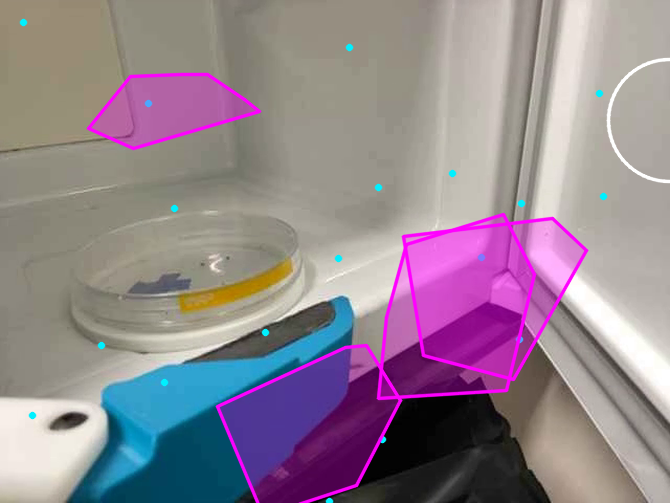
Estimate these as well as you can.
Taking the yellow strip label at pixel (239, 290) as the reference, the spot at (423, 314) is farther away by 0.054 m.
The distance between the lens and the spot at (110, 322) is 0.170 m.
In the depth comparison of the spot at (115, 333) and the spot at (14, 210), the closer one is the spot at (115, 333).
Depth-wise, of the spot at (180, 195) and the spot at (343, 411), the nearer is the spot at (343, 411).
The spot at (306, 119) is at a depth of 0.327 m.
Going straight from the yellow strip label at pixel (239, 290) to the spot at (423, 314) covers 0.095 m.
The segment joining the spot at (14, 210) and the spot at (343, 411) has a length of 0.263 m.
